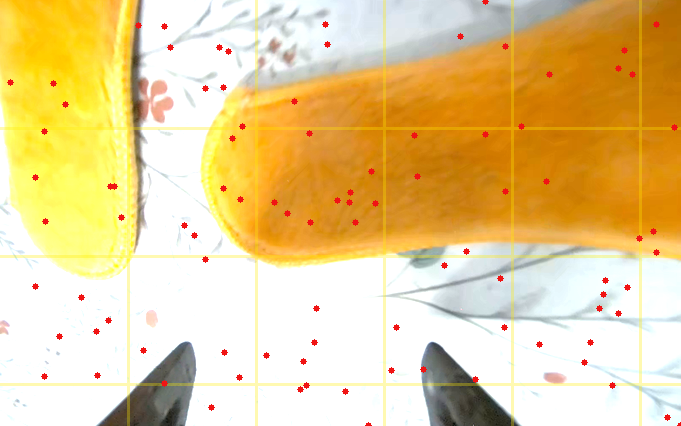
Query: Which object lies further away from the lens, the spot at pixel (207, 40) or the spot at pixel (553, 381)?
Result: The spot at pixel (553, 381)
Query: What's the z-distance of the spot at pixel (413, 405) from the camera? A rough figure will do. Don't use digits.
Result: Five inches
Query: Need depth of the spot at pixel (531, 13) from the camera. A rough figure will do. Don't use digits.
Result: Three inches
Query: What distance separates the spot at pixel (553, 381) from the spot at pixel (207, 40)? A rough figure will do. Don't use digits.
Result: Seven inches
